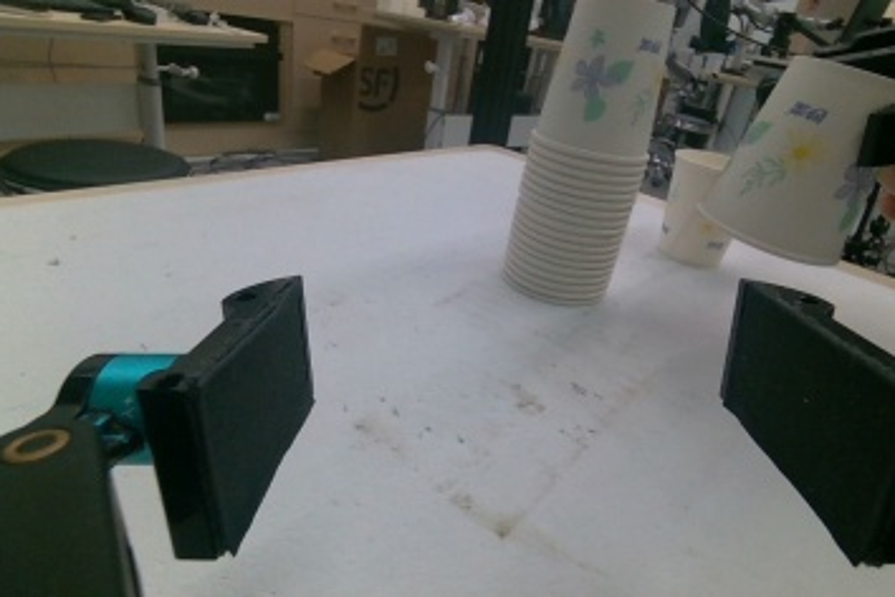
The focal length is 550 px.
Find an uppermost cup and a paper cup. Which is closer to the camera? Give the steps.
Uppermost cup: pixel (600, 107), depth ~ 29.7 cm
Paper cup: pixel (785, 198), depth ~ 24.8 cm
Compare the depths: 24.8 < 29.7
Closer: paper cup
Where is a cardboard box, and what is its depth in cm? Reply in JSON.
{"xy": [375, 82], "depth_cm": 255.1}
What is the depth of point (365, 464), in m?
0.20
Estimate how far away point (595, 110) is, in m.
0.30
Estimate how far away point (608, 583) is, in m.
0.17
